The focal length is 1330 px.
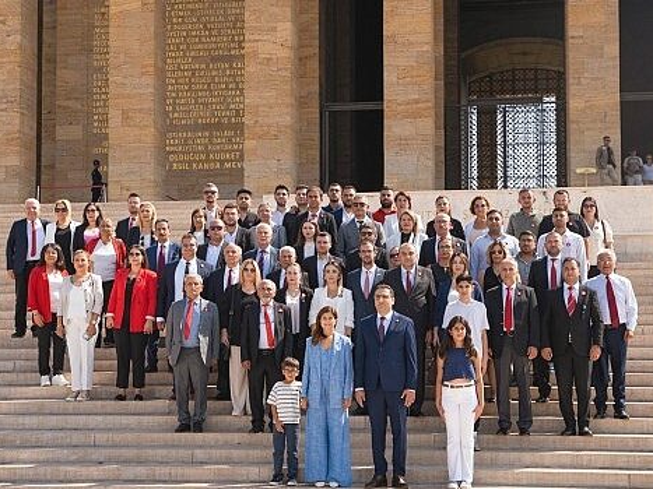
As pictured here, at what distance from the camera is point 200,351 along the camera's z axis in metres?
11.2

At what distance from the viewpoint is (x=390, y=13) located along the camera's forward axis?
24.1m

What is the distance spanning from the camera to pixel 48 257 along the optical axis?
40.8 feet

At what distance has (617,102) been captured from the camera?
23281mm

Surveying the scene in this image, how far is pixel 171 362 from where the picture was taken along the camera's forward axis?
36.8 ft

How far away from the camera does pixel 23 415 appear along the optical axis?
12.0 metres

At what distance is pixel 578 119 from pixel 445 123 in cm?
532

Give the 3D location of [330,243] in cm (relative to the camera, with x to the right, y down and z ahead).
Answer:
(4, -1, 1166)

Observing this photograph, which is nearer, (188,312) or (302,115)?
(188,312)

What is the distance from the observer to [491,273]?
11.3 metres

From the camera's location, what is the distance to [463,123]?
29.0 metres

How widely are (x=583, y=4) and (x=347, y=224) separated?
12.8 metres

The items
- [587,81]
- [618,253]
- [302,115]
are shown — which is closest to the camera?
[618,253]

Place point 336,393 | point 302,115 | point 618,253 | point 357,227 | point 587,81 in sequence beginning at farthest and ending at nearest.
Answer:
point 302,115 > point 587,81 > point 618,253 > point 357,227 > point 336,393

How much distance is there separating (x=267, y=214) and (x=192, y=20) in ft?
54.5

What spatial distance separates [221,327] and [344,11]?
63.6 ft

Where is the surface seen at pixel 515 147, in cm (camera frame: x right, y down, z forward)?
(406, -209, 2857)

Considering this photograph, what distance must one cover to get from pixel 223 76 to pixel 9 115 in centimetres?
485

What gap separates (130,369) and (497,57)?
21.1m

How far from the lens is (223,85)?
27.9 meters

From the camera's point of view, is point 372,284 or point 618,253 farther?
point 618,253

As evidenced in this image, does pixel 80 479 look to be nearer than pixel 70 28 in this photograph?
Yes

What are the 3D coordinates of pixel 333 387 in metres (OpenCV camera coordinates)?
(0.05, 1.09, 10.15)
